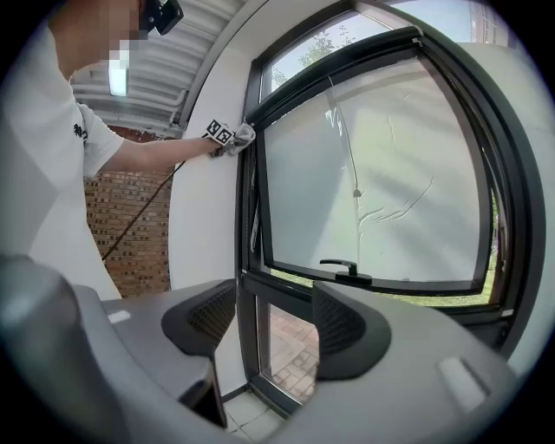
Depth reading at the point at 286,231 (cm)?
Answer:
53.3
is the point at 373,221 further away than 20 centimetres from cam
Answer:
yes
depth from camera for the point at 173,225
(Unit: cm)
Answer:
38.4
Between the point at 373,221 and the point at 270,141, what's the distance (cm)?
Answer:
54.2
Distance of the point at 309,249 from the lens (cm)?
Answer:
46.4
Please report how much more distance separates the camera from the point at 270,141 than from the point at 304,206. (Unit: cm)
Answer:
9.8
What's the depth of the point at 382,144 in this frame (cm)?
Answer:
28.2
